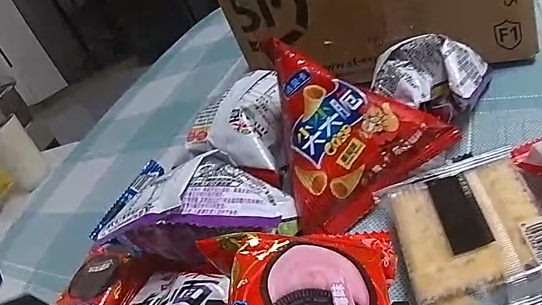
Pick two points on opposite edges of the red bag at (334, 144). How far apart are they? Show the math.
Physical size ≈ 6.4 cm
Opposite edges: (299, 218), (361, 89)
Size in pixels = √((361 - 299)² + (218 - 89)²) = 143 px
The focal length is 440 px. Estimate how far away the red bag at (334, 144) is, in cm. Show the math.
Distance = focal length · physical size / size in pixels = 440 · 6.4 / 143 = 19.7 cm
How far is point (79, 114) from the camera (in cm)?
242.1
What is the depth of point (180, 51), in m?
0.580
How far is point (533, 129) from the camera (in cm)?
21.1
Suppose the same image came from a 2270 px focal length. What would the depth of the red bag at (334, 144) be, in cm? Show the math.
Distance = focal length · physical size / size in pixels = 2270 · 6.4 / 143 = 101.6 cm
